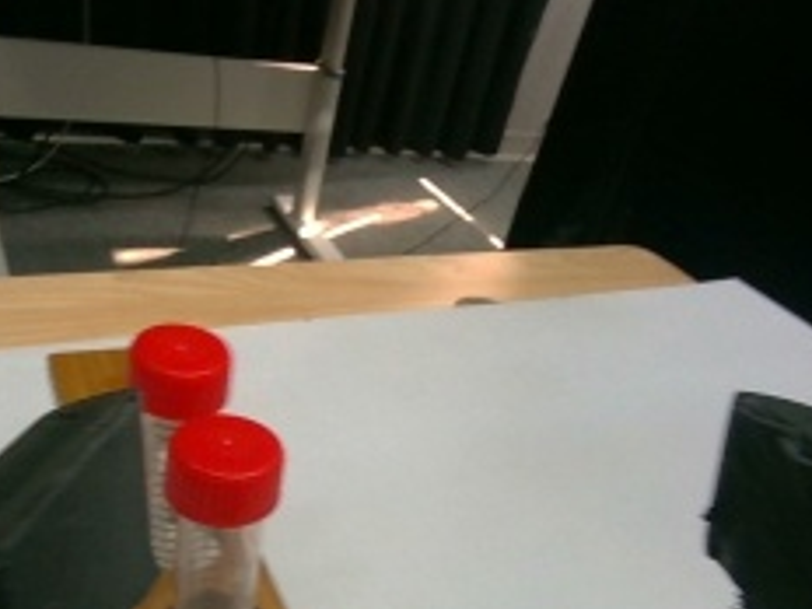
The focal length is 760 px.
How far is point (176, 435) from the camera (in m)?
0.134
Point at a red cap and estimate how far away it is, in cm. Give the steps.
Position in the image: (222, 477)
Edge pixels: (168, 466), (279, 475)
Size in pixels = √((279 − 168)² + (475 − 466)²) = 111 px
Physical size ≈ 1.9 cm
Depth = focal length × physical size / size in pixels = 760 × 1.9 / 111 = 13.0 cm
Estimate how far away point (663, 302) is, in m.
0.557
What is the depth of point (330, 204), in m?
2.083
